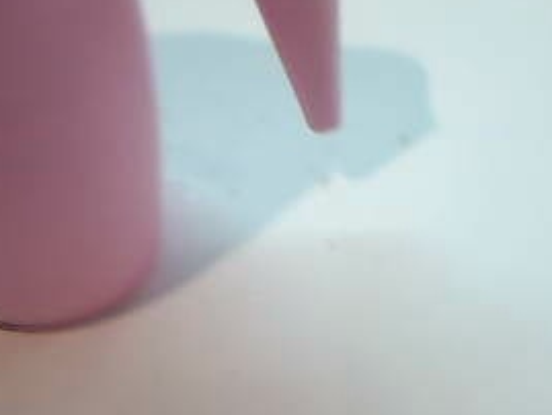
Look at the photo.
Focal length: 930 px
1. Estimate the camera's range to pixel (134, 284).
37.3 centimeters
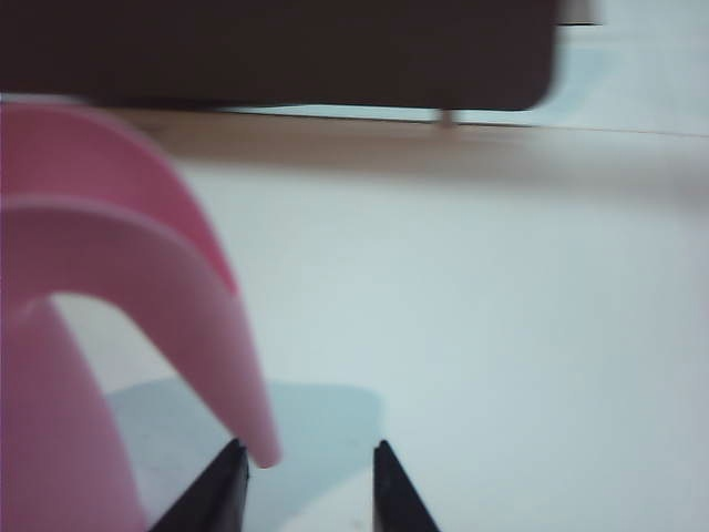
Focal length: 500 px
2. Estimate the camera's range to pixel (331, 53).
49.0 centimeters
